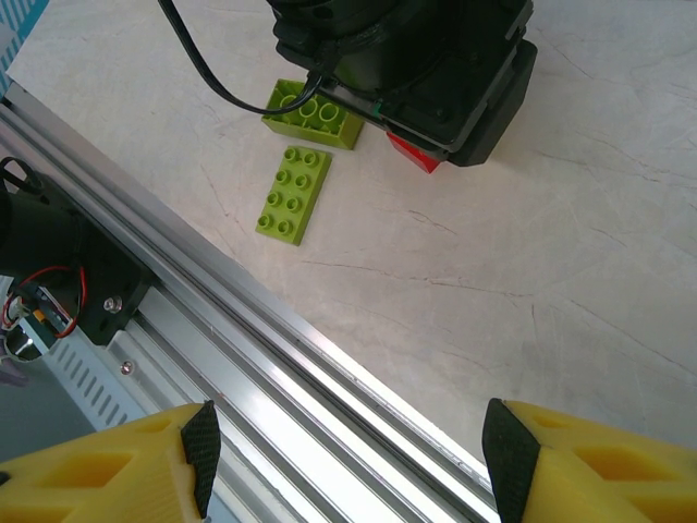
the aluminium rail distance to camera = 27.9 cm
length estimate for the long brick at (292,192) = 6.3 cm
the square brick at (312,114) depth = 27.3 cm
